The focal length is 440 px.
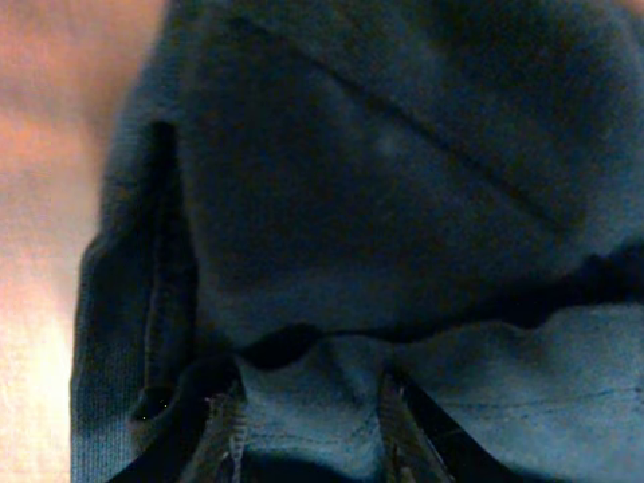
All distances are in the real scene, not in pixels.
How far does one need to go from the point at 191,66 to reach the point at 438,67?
48 mm

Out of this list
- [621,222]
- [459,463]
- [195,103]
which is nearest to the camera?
[459,463]

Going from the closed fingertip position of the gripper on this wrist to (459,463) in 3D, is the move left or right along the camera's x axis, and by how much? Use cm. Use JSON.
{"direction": "right", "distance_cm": 2.2}

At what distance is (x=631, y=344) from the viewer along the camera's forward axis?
108 millimetres

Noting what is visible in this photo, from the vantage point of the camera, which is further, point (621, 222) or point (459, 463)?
point (621, 222)

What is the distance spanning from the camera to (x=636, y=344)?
0.108 meters

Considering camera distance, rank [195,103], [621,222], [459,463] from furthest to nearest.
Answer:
[621,222], [195,103], [459,463]

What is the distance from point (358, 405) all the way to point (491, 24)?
85 mm

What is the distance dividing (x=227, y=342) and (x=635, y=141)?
100 mm

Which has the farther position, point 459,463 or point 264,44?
point 264,44

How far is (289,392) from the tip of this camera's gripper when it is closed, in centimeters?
0.4

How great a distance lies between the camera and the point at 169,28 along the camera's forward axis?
77 mm

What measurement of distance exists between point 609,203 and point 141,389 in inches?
4.43

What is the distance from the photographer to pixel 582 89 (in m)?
0.093

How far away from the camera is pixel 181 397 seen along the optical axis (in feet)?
0.311

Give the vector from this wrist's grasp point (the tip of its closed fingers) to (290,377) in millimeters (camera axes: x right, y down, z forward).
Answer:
(-4, -4, 1)

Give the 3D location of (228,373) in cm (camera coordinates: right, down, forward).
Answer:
(-2.0, 2.8, 9.3)

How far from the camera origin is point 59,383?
93 millimetres

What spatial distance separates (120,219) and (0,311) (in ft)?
0.106

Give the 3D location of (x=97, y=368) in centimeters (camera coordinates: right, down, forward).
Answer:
(-4.7, 2.7, 9.0)

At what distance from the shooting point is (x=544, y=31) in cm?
8.9

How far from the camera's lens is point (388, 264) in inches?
3.84

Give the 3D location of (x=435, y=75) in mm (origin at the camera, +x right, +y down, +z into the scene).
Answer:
(23, -34, 88)

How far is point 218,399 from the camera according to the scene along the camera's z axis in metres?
0.078

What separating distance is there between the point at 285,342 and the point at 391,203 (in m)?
0.039
